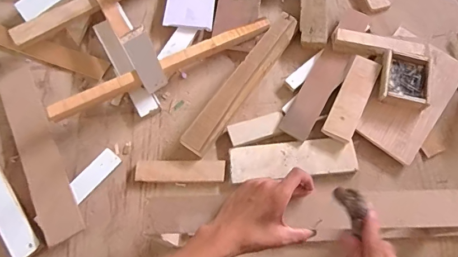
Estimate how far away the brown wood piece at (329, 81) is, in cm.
83.8
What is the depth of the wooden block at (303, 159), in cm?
76.0
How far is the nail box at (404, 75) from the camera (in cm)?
80.9
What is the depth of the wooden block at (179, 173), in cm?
75.7
